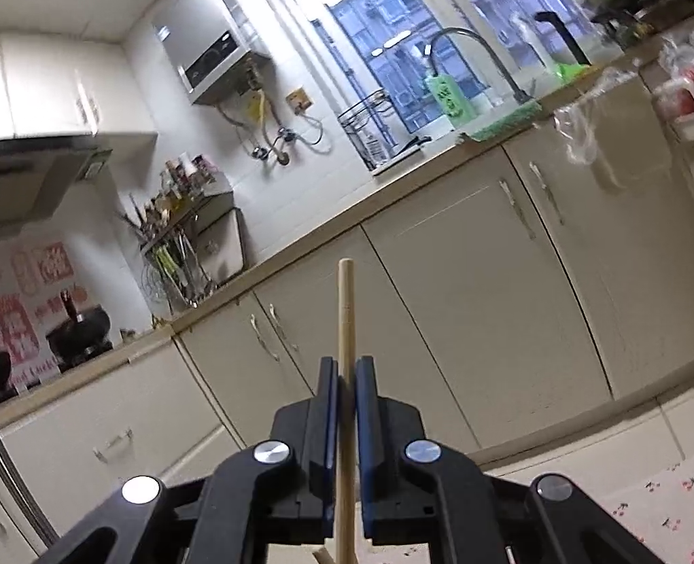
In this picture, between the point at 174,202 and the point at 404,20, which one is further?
the point at 174,202

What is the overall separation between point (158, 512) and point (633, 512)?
328 millimetres

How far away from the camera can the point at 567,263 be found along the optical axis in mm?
818

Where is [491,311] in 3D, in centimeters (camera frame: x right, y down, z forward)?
(33.0, 6.9, 91.7)

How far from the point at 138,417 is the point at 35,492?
1.326 feet

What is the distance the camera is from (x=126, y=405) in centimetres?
103.8

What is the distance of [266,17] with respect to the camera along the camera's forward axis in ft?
4.833

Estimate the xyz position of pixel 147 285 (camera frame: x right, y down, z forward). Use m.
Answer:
(-0.940, 0.022, 1.826)

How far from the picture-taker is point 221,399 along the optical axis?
1304mm

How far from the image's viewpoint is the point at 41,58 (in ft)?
4.193

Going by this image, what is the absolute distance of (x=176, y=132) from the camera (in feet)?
5.736

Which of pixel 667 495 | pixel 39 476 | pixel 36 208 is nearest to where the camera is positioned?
pixel 667 495

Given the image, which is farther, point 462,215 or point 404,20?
point 404,20

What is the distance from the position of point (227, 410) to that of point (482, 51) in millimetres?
1520

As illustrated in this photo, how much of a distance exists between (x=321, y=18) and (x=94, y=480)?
183.8 cm

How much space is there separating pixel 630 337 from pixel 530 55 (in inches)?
41.28

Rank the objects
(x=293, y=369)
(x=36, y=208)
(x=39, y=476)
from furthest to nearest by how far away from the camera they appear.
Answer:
(x=36, y=208) → (x=293, y=369) → (x=39, y=476)

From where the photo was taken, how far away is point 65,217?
1618 millimetres

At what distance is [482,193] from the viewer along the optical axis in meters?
0.854

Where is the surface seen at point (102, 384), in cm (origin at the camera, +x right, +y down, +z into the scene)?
(-68.0, 29.2, 100.3)

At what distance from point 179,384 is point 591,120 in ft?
4.282

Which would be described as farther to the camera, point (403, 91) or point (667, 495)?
point (403, 91)

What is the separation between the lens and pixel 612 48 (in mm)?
1030
